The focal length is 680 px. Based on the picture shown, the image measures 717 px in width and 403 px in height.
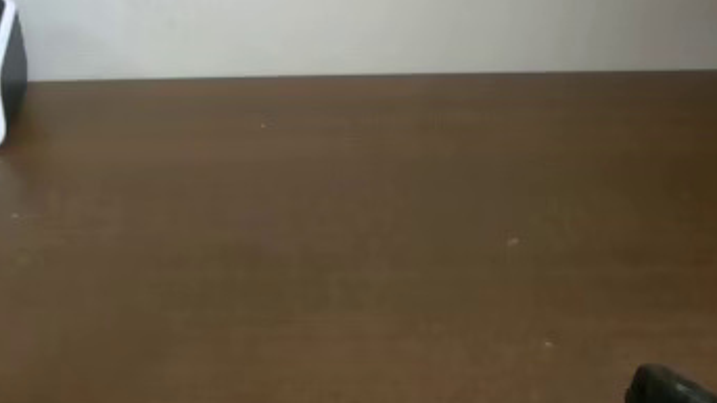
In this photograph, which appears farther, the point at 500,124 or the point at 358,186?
the point at 500,124

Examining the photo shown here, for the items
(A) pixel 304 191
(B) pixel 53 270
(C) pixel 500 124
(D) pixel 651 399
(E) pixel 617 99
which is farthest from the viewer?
(E) pixel 617 99

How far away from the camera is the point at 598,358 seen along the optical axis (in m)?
0.346

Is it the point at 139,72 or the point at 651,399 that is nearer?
the point at 651,399

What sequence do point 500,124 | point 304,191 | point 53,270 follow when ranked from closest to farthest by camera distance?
1. point 53,270
2. point 304,191
3. point 500,124

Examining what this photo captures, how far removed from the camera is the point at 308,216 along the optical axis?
432 millimetres

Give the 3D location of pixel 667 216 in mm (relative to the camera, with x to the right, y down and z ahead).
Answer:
(191, 8, 452)

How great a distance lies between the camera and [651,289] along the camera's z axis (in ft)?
1.286

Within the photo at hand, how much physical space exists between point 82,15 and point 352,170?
29.1 centimetres

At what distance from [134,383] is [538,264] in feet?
0.753

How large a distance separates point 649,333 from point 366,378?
14.6 centimetres

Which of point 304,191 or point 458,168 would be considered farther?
point 458,168

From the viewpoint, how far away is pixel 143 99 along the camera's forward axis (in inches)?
22.45

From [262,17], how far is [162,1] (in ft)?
0.293

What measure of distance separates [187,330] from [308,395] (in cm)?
7.4

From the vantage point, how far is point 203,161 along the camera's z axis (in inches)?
19.04

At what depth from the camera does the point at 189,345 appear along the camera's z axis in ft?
1.098

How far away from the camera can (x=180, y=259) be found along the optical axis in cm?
38.9

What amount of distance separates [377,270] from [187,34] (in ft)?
1.043

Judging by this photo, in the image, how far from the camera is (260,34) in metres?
0.596

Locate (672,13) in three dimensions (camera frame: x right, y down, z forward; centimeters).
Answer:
(27.4, -16.7, 62.5)

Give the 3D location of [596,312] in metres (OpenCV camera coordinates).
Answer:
(0.121, 0.056, 0.373)

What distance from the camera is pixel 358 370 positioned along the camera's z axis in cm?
32.8
